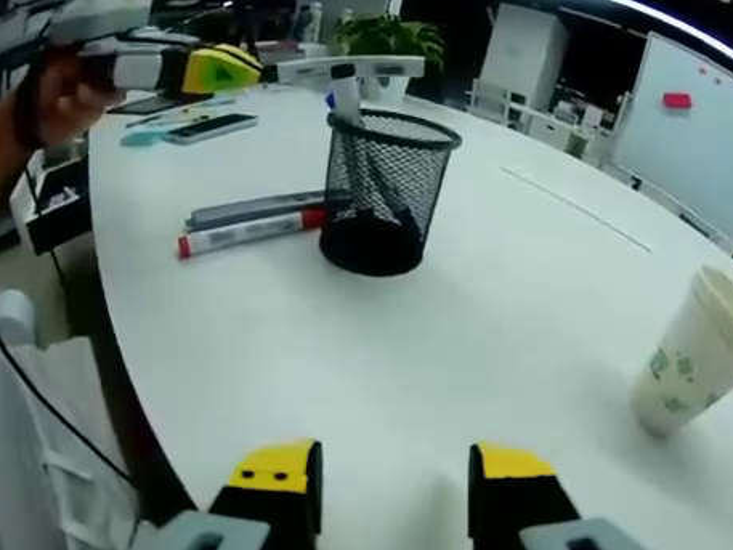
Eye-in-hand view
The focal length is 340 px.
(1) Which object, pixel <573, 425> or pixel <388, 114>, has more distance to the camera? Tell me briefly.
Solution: That's pixel <388, 114>.
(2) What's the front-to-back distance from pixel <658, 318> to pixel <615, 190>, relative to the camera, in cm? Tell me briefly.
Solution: About 44.4 centimetres further away.
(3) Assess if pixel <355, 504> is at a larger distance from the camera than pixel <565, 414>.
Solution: no
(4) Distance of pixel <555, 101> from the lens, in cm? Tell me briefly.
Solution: About 465.3 centimetres from the camera.
